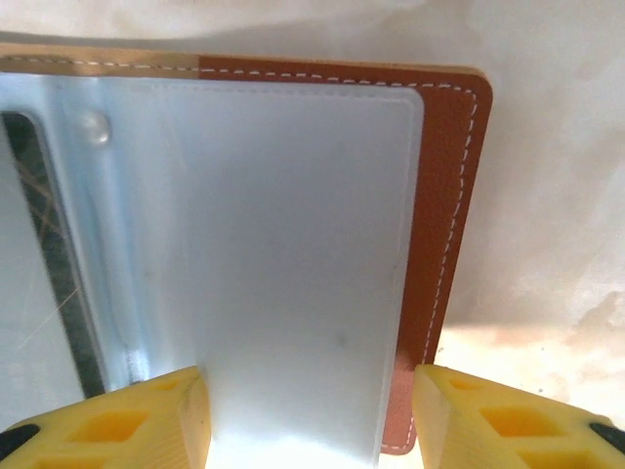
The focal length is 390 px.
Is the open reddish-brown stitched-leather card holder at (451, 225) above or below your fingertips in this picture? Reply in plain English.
The open reddish-brown stitched-leather card holder at (451, 225) appears above the fingertips in the picture.

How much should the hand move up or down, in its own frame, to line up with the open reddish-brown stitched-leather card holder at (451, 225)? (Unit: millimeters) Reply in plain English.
In the tool frame, the vertical correction needed to align with the open reddish-brown stitched-leather card holder at (451, 225) is 40 millimeters up.

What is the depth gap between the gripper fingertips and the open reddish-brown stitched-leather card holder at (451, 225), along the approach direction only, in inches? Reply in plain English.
In the gripper's forward direction, the gap from the tips to the open reddish-brown stitched-leather card holder at (451, 225) measures 0.2 inches.

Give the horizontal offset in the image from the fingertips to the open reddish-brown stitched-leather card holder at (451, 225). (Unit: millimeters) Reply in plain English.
The horizontal offset in the image from the tool tip to the open reddish-brown stitched-leather card holder at (451, 225) is 29 millimeters right.

